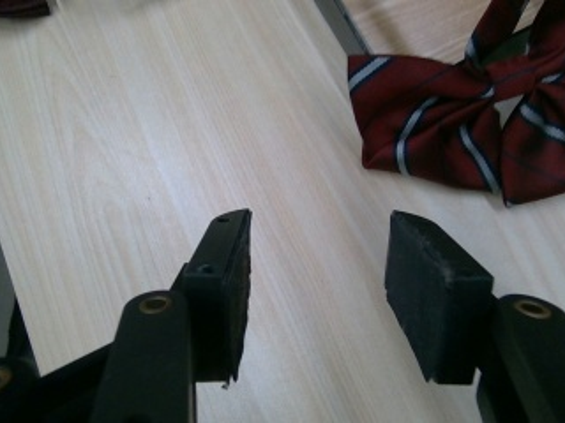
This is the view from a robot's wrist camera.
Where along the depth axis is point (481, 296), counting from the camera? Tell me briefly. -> I'd say 6.9 centimeters.
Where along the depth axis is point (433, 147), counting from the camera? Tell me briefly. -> I'd say 17.8 centimeters.
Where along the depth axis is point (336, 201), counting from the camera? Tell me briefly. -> I'd say 20.2 centimeters.
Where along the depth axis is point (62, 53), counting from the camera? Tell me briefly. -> I'd say 24.0 centimeters.
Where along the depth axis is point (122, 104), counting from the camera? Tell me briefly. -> I'd say 22.8 centimeters.
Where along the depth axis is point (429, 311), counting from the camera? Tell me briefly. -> I'd say 7.7 centimeters.
